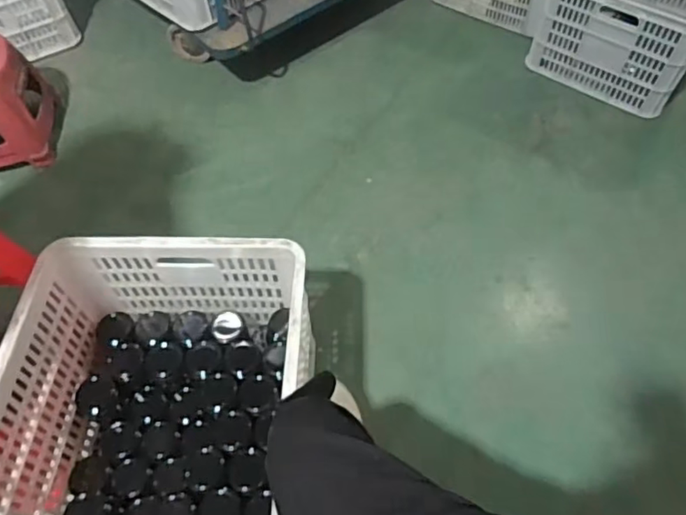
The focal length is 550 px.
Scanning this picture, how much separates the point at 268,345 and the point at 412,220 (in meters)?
0.49

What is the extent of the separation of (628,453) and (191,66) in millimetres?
1390

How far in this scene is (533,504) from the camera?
999mm

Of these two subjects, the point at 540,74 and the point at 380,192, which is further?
the point at 540,74

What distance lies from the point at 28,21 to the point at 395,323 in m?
1.28

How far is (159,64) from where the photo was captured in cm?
155.0

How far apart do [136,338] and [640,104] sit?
135.3cm

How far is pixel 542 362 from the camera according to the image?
1119 millimetres

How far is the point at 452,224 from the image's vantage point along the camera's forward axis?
1331mm

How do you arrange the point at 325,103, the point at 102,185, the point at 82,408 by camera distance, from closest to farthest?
the point at 82,408, the point at 102,185, the point at 325,103

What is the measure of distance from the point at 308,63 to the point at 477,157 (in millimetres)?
565

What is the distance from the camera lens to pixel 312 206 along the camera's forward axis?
133.6 centimetres

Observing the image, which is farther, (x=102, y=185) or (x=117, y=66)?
(x=117, y=66)

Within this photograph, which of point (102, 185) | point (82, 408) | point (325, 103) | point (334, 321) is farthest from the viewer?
point (325, 103)

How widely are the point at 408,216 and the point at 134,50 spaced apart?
959mm

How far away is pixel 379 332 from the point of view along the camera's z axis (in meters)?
1.20

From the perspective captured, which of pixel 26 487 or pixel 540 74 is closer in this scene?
pixel 26 487

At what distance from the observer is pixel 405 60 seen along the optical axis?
1.51 meters

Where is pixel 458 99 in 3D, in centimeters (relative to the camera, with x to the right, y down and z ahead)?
(31.7, -43.4, 146.1)

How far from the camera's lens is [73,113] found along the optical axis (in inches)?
58.69

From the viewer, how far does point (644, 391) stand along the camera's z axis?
1.06m

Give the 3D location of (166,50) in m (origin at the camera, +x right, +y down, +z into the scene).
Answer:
(-0.511, -0.605, 1.562)

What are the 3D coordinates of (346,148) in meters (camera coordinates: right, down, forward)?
(0.010, -0.288, 1.420)
